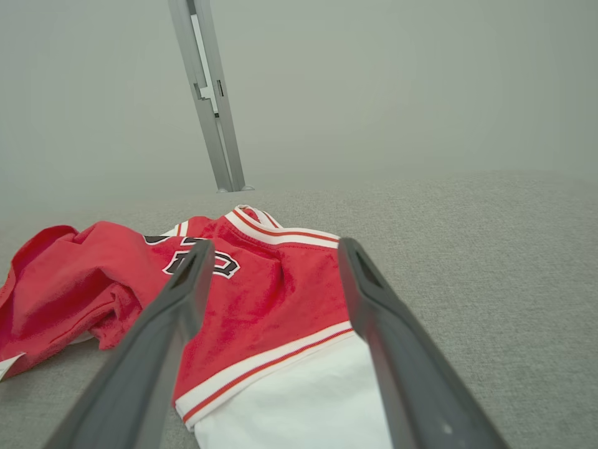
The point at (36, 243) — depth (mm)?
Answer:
Approximately 282 millimetres.
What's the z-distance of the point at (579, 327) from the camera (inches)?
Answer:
Approximately 9 inches.
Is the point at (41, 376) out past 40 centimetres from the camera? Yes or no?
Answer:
No.
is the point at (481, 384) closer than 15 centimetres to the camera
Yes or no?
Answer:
No.
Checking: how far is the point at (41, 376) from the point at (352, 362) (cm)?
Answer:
Approximately 24 centimetres.
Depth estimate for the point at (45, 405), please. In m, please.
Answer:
Approximately 0.20 metres.
